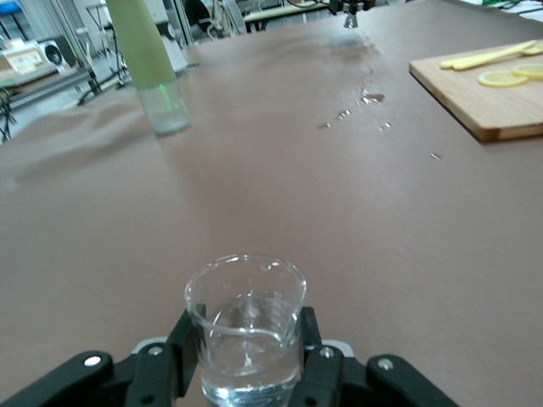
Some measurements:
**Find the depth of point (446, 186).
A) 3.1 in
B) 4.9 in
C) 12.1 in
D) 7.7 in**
C) 12.1 in

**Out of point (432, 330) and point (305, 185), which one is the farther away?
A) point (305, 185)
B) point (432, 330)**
A) point (305, 185)

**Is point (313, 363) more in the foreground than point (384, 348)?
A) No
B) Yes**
B) Yes

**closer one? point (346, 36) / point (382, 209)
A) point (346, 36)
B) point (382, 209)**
B) point (382, 209)

